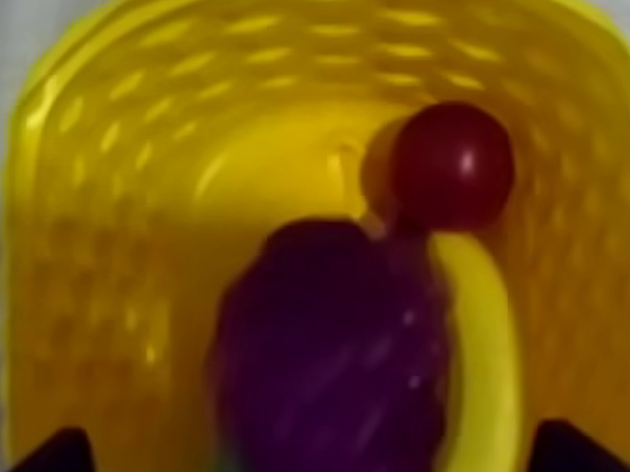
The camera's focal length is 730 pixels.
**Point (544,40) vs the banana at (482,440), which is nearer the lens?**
point (544,40)

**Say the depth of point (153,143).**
27.2 cm

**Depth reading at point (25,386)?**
20.7 cm

